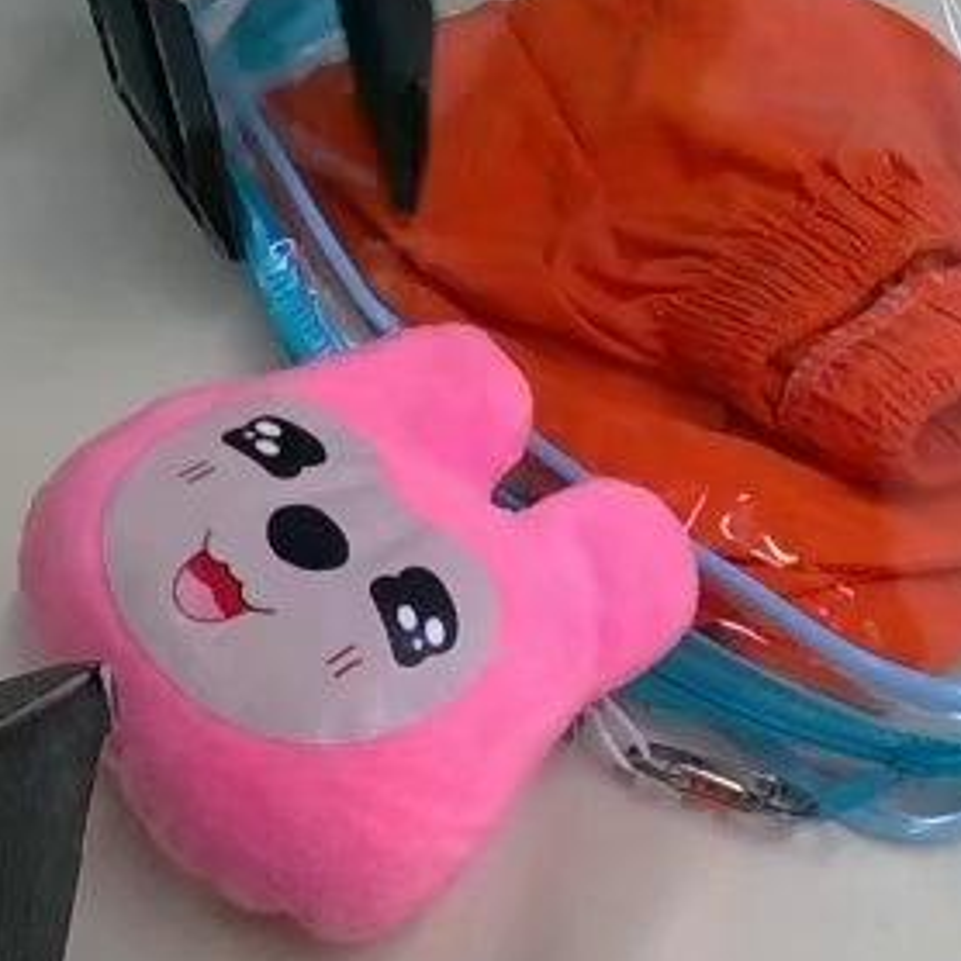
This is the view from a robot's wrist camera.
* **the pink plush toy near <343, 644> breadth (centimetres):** 9.1
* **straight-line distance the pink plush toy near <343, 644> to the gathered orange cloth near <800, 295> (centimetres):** 13.7
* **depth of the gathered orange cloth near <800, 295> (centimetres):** 27.3
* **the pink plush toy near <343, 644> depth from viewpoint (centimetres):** 18.6
